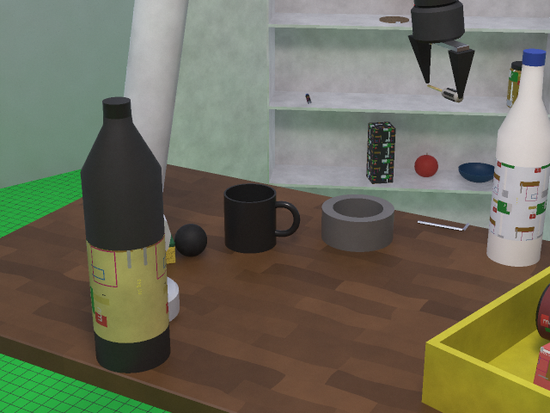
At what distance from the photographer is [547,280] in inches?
45.27

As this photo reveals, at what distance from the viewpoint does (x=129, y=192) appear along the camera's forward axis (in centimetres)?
99.6

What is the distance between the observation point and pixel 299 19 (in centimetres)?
295.4

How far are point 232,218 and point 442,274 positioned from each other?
310 mm

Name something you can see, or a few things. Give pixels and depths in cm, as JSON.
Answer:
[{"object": "ball", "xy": [191, 240], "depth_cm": 133.8}]

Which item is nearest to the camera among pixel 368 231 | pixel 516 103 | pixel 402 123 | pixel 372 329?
pixel 372 329

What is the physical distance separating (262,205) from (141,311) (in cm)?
34.8

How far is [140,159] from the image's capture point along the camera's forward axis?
39.50 inches

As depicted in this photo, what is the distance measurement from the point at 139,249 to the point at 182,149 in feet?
5.81

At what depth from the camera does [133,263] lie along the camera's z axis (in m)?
1.03

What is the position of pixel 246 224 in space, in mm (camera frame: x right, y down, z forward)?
(-42, 25, 1358)

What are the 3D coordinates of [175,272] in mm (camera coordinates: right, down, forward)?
(-139, 92, 1319)

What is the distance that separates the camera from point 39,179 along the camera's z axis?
388.6cm

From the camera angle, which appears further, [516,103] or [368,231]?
[368,231]

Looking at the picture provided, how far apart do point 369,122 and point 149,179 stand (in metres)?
2.22

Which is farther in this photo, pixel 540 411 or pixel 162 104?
pixel 162 104

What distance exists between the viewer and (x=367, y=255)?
1371 millimetres

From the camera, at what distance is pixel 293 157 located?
3240 millimetres
